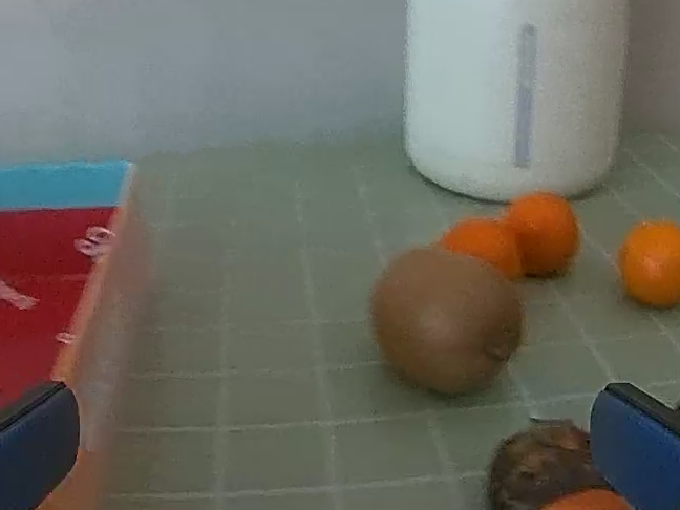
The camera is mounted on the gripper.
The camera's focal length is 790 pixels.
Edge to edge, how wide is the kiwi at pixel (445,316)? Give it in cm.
5.7 centimetres.
